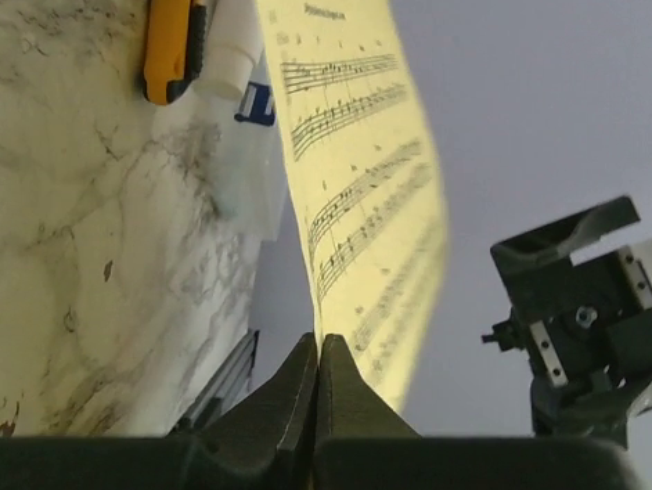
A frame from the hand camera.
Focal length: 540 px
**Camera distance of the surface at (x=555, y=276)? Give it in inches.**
14.1 inches

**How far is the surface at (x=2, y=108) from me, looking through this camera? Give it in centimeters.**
15.1 centimeters

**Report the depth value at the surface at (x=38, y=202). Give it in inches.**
6.9 inches

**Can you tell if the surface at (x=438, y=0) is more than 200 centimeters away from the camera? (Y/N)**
N

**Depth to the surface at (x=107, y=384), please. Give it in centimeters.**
26.0 centimeters

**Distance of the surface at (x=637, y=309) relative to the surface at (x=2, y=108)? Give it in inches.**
14.3 inches

